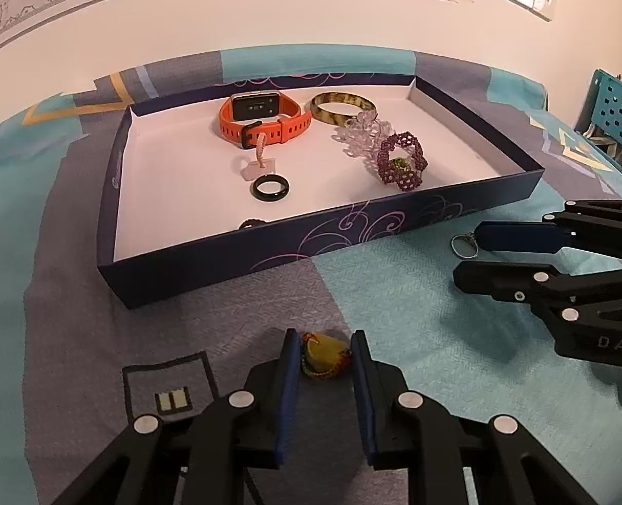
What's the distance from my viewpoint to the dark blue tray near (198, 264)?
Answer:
approx. 129 millimetres
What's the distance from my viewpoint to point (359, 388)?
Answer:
approx. 88 millimetres
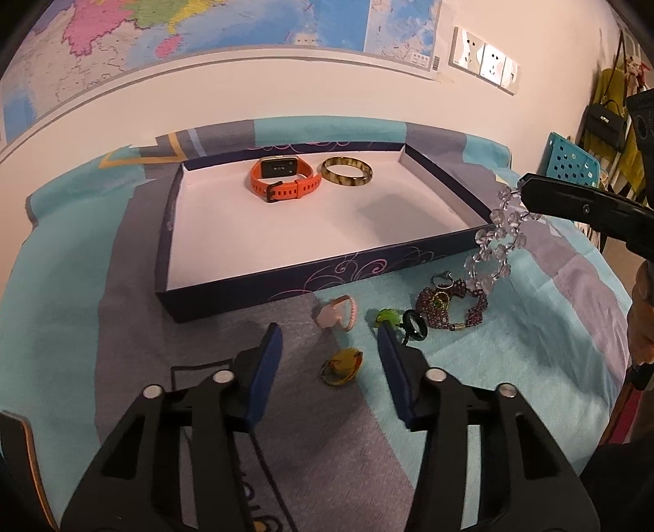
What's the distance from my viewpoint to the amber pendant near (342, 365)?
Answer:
approx. 126 millimetres
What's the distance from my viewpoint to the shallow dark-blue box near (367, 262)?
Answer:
approx. 165 millimetres
